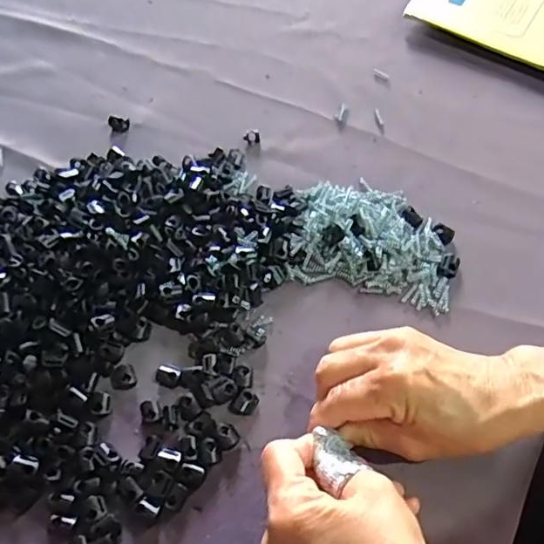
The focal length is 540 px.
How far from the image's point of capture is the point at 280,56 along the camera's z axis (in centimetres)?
48.2

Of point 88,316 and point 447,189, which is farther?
point 447,189

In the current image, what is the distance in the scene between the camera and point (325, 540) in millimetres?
233

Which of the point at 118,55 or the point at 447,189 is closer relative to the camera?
the point at 447,189

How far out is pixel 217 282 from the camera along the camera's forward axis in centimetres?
36.4

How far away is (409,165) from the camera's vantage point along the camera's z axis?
41.3cm

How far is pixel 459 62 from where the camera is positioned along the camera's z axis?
0.463 metres

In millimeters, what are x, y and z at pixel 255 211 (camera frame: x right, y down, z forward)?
(-11, -43, 392)

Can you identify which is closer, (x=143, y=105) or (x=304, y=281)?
(x=304, y=281)

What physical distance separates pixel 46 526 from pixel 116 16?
0.438 meters

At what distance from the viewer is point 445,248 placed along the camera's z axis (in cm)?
36.9

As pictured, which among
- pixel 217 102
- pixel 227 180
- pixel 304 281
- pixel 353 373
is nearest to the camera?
pixel 353 373

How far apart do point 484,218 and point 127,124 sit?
289mm

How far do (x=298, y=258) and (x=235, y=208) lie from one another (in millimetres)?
61

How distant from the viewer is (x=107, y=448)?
0.328 meters

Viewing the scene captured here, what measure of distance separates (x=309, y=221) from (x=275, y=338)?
3.43 inches

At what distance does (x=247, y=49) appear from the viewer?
1.616 feet

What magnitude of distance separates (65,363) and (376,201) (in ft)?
0.760

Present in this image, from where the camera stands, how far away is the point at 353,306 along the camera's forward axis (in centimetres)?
35.9

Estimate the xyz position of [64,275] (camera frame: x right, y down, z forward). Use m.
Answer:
(-0.128, 0.003, 0.354)

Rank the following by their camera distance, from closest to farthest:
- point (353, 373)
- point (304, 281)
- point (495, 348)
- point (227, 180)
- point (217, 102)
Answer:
point (353, 373) < point (495, 348) < point (304, 281) < point (227, 180) < point (217, 102)

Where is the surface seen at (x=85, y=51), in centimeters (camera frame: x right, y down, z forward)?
(-16.0, -19.1, 50.6)

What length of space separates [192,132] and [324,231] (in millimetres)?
146
